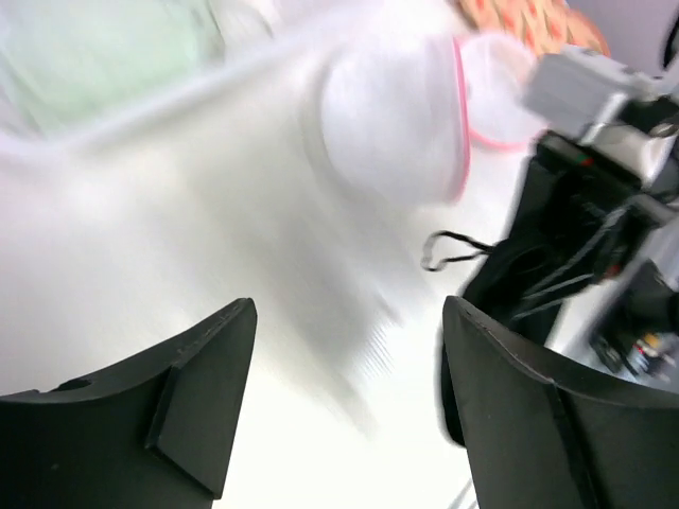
Q: Guess how far the surface at (504, 276) is from the lens. I need it in mm. Just the number.
A: 238
Q: Guess how far the surface at (647, 327) is from the lens. I need it in mm. Just the number.
A: 570
Q: Guess how far the surface at (61, 253) is from the lens. I need it in mm. Just the number.
A: 323
